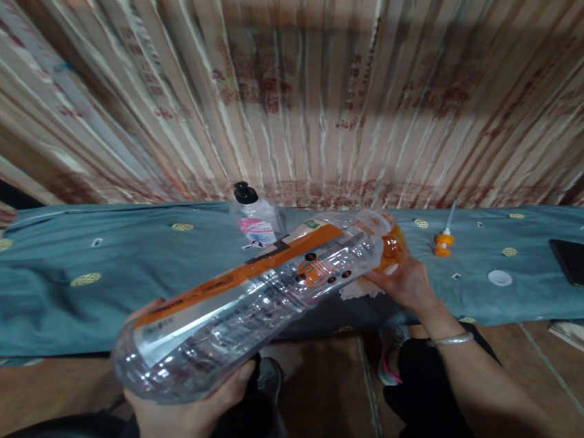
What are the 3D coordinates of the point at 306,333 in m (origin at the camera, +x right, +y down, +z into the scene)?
(0.022, 0.244, 0.338)

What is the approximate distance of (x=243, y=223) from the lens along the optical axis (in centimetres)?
38.6

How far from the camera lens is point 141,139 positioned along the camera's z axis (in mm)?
917

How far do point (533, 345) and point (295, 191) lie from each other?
123.3cm

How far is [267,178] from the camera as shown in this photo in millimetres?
1020

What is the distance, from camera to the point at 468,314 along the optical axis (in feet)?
1.08

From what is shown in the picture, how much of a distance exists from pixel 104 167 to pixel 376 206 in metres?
1.14

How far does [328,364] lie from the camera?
62.1 cm

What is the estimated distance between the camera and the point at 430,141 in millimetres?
823

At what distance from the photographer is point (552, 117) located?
0.70 meters

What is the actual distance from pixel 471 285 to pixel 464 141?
30.76 inches

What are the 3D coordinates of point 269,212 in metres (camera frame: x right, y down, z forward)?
(-0.039, -0.016, 0.423)

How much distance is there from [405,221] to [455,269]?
18.3cm

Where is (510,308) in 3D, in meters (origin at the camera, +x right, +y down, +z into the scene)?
(0.406, 0.219, 0.327)

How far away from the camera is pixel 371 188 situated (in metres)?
1.04

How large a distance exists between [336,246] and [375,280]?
179 millimetres

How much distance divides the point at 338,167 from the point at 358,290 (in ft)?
2.46

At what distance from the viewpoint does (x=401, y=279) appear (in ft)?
0.87
